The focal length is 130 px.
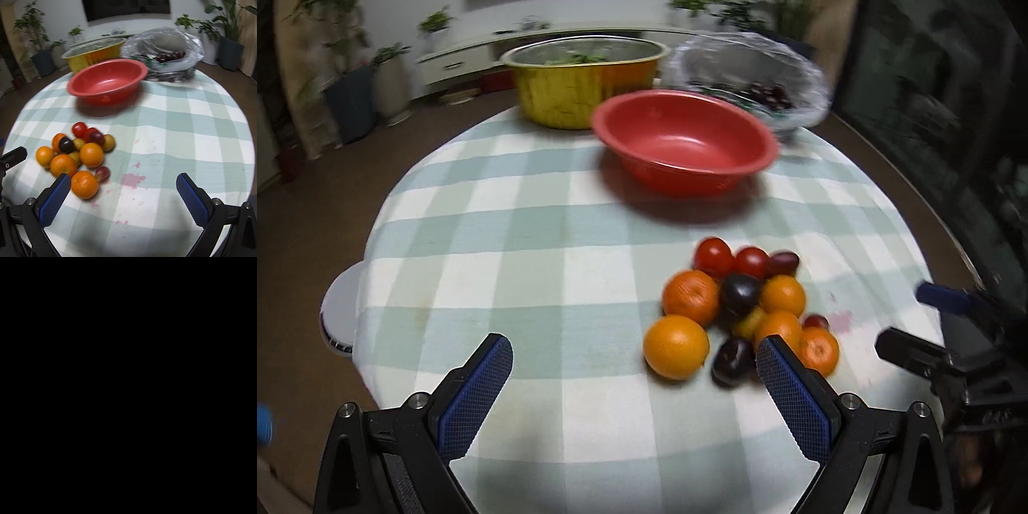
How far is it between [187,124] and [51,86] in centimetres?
49.1

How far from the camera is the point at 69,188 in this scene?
0.314 feet

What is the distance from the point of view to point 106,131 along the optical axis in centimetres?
23.5

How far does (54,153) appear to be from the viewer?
20.4cm

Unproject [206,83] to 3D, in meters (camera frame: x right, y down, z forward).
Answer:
(0.237, -0.141, 0.322)

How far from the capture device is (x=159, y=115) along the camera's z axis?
24.6 centimetres

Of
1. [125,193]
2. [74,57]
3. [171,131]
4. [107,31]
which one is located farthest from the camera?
[107,31]

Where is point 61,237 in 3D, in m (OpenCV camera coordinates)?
(-0.094, 0.151, 0.112)

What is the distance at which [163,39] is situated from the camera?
0.34 meters

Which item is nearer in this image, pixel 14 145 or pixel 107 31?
pixel 14 145

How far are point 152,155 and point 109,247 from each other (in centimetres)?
14.7

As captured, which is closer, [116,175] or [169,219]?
[169,219]

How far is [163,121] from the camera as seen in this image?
0.770 ft

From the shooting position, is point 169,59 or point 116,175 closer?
point 116,175

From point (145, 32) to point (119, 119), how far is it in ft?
1.07

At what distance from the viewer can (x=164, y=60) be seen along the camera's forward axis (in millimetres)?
353

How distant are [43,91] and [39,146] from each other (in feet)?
1.01

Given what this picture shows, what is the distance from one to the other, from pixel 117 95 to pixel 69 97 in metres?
0.18

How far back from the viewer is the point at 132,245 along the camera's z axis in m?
0.11

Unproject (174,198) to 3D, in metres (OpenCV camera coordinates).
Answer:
(0.062, 0.090, 0.143)

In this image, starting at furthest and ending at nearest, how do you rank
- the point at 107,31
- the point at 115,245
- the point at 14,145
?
the point at 107,31
the point at 14,145
the point at 115,245

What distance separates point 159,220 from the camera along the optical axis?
4.97 inches

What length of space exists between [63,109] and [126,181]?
0.818ft
